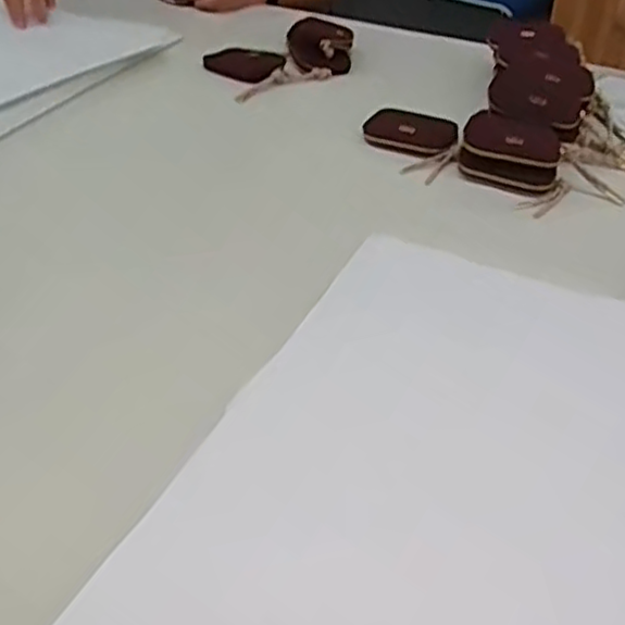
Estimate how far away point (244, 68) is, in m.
1.102
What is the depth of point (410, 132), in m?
0.954
